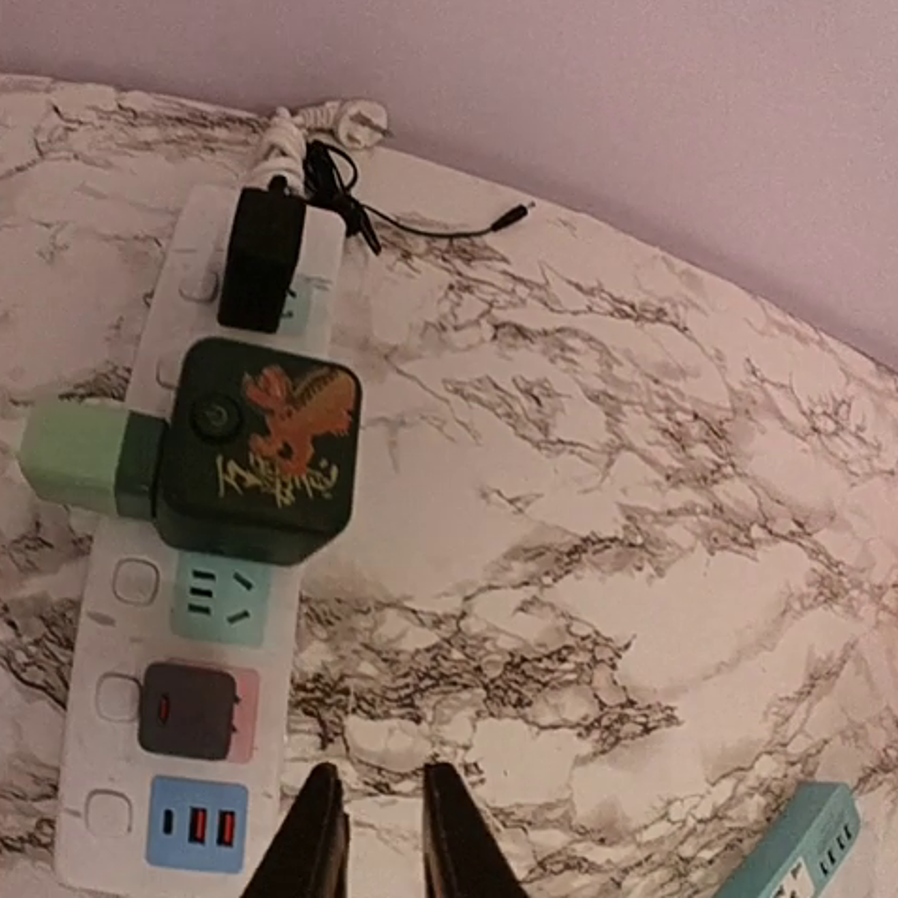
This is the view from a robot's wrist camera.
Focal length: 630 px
Suppose you drive the end effector forward by 10 cm. Would you still come up short of the black boxy charger plug at column 267, row 222?
Answer: yep
Is the fingertip distance to the long white power strip at column 168, row 799 shorter than 6.5 cm?
Answer: nope
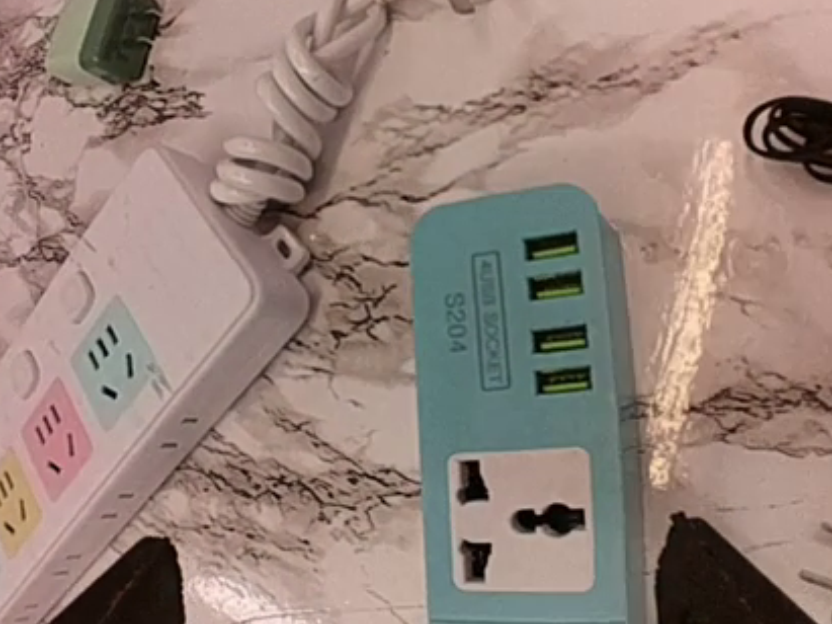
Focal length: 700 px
Suppose you drive the end effector forward by 8.9 cm. Would you still come up short of the long white power strip at column 173, row 302?
Answer: yep
Is the fingertip distance to the green charger shorter than 30 cm?
Answer: yep
